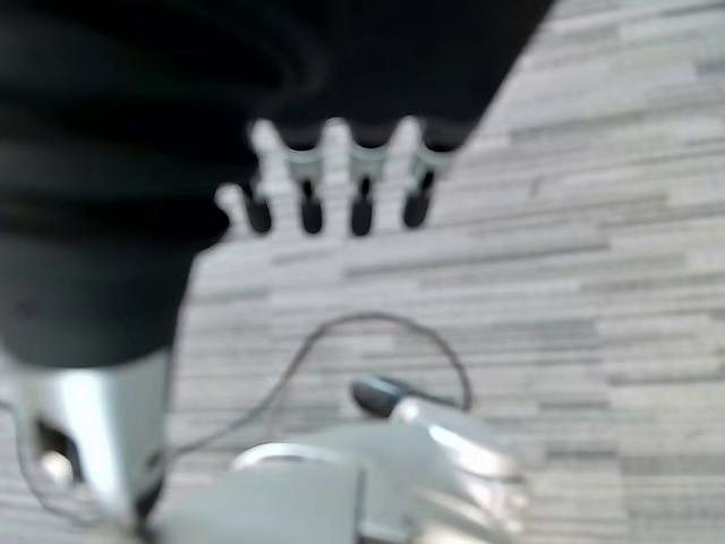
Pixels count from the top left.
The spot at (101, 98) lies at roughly 56 mm from the camera.
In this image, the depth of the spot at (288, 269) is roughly 721 mm.
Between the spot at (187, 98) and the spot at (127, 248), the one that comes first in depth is the spot at (187, 98).
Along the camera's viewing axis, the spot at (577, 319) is 560 mm out.
